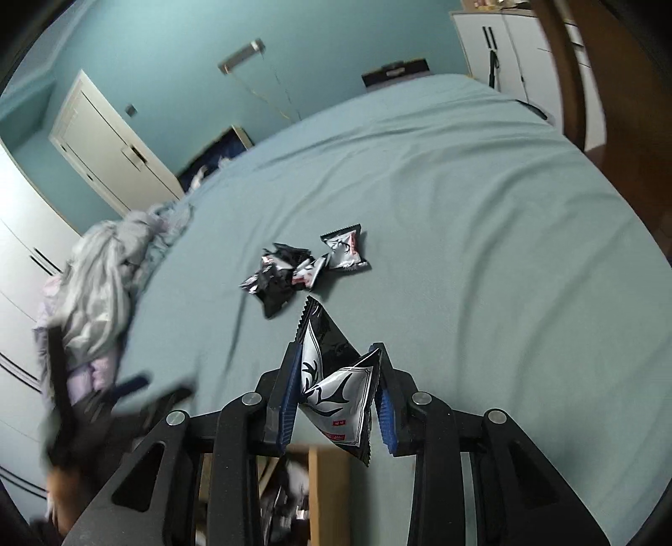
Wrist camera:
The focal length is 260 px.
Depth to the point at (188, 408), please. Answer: Approx. 12.8in.
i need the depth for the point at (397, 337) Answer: Approx. 10.4in.
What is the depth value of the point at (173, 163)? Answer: Approx. 64.9in.
